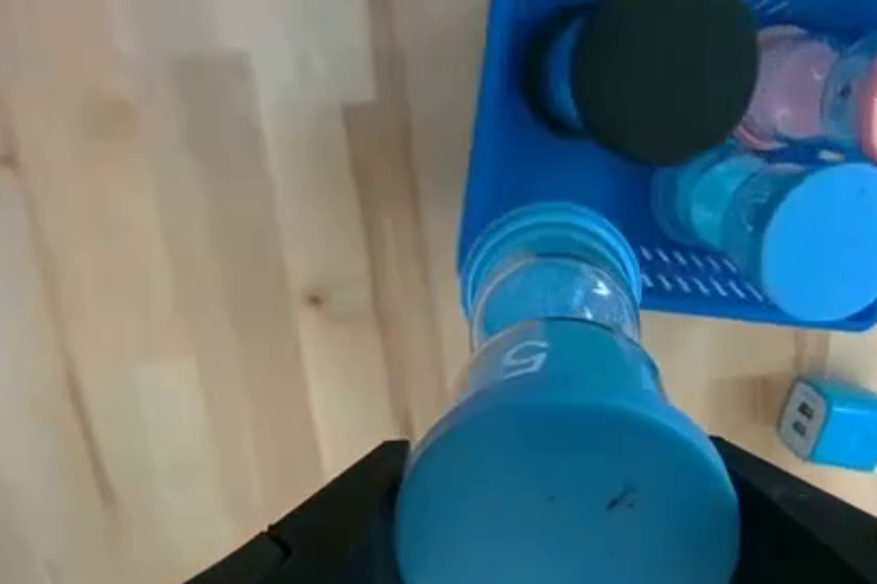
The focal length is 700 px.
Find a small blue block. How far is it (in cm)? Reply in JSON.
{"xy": [835, 424], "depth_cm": 29.5}
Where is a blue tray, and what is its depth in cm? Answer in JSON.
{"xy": [503, 108], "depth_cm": 21.7}
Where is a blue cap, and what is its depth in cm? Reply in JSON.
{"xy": [837, 240], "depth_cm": 18.8}
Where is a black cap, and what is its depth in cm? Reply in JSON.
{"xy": [670, 65], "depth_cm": 16.7}
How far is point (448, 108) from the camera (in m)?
0.261
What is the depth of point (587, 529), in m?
0.085
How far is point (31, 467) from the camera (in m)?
0.297
